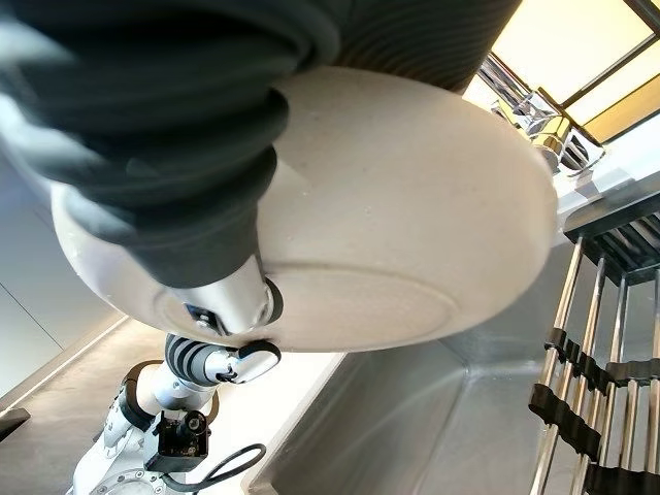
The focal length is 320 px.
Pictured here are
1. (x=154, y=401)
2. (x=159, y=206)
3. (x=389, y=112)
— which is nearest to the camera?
(x=159, y=206)

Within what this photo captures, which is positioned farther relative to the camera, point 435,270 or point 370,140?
point 435,270

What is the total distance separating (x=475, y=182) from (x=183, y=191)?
105mm

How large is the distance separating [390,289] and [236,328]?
0.248 ft

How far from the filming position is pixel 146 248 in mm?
72

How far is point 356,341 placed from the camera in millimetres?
231

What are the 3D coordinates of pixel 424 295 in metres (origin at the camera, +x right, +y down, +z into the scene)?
(0.056, 0.016, 0.166)

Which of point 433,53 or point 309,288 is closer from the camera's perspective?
point 433,53

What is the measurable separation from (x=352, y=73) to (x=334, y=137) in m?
0.021

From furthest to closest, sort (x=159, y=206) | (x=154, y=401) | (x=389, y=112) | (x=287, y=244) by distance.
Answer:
(x=154, y=401)
(x=287, y=244)
(x=389, y=112)
(x=159, y=206)

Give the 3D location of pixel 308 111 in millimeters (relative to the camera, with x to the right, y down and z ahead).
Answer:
(-2, -41, 89)

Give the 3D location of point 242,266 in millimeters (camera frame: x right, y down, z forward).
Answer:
(-22, 1, 99)

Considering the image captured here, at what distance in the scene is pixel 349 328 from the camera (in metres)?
0.210

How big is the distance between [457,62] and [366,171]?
1.53 inches

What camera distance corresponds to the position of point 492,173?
12.0cm

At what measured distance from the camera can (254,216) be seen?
8.8cm

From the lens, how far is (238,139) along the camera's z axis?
0.197 feet

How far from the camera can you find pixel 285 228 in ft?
0.413

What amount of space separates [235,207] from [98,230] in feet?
0.092

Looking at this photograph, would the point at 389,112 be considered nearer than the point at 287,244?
Yes

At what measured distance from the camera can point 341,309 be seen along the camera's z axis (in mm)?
183

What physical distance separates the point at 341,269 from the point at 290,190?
0.043 metres

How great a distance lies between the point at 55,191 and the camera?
79 millimetres
